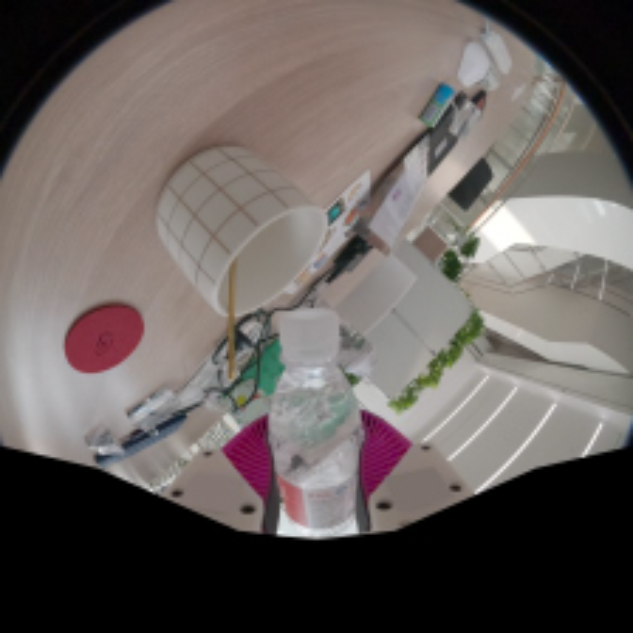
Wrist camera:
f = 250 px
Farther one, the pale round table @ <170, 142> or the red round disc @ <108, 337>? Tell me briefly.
The red round disc, it's more distant.
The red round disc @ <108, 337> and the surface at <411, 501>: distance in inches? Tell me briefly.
I'd say 9.4 in.
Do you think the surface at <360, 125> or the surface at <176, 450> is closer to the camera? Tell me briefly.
Should be the surface at <360, 125>.
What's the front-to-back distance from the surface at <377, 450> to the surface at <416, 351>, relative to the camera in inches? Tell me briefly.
It's 102.7 in deeper.
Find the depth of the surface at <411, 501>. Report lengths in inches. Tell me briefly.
It's 2.4 in away.
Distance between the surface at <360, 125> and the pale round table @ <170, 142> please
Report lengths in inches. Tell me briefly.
Close to 7.4 in.
